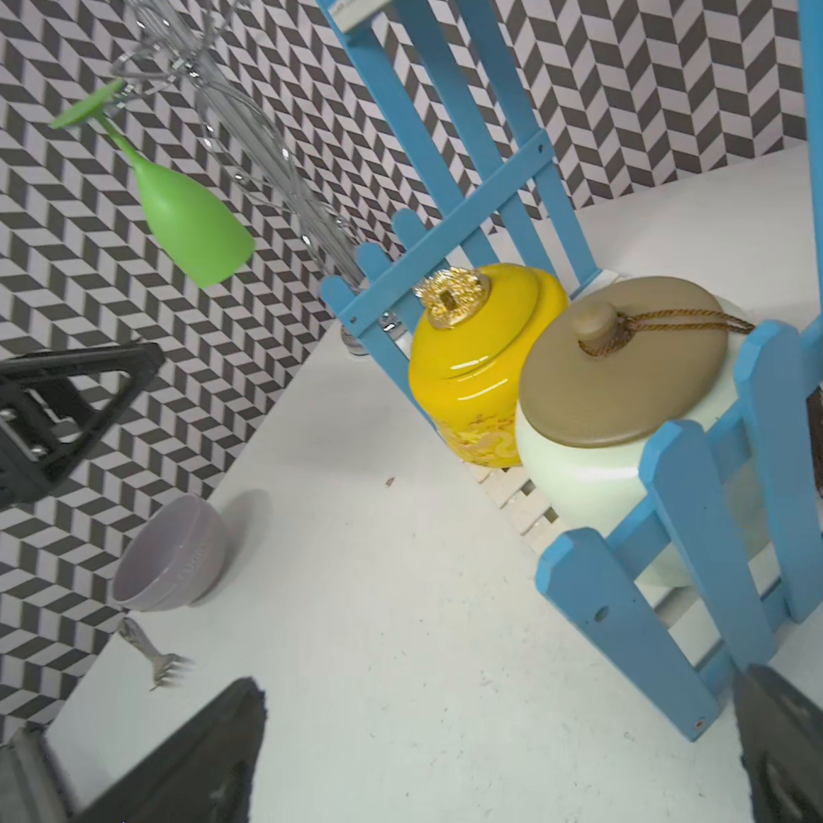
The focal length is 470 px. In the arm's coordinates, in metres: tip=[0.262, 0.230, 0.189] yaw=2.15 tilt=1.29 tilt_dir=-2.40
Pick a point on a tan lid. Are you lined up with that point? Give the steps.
Tan lid: pixel (593, 402)
Spot straight below the gripper: (681, 822)
Offset right in the picture: about 0.025 m (measured parallel to the ground, though from here the point appears left of the landing spot)
Offset up in the picture: about 0.120 m
Picture right, in the arm's axes = (cos(yaw), sin(yaw)) = (cos(2.15), sin(2.15)) = (-0.547, 0.837)
Picture up, in the arm's axes = (-sin(yaw), cos(yaw)) = (-0.837, -0.547)
Move = offset right * picture right + offset up * picture up = 0.025 * (-0.547, 0.837) + 0.120 * (-0.837, -0.547) = (-0.114, -0.045) m
Goal = tip + move = (0.262, 0.230) + (-0.114, -0.045) = (0.148, 0.185) m
Distance to move = sqrt((-0.114)^2 + (-0.045)^2) = 0.123 m
Lined up (within 0.02 m)? 0.123 >= 0.02, so no
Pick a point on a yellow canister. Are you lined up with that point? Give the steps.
Yellow canister: pixel (489, 307)
Spot straight below the gripper: (681, 822)
Offset right in the picture: about -0.024 m
Offset up in the picture: about 0.230 m
Picture right, in the arm's axes = (cos(yaw), sin(yaw)) = (cos(2.15), sin(2.15)) = (-0.547, 0.837)
Picture up, in the arm's axes = (-sin(yaw), cos(yaw)) = (-0.837, -0.547)
Move = offset right * picture right + offset up * picture up = -0.024 * (-0.547, 0.837) + 0.230 * (-0.837, -0.547) = (-0.179, -0.146) m
Goal = tip + move = (0.262, 0.230) + (-0.179, -0.146) = (0.083, 0.084) m
Distance to move = sqrt((-0.179)^2 + (-0.146)^2) = 0.231 m
Lined up (within 0.02 m)? 0.231 >= 0.02, so no
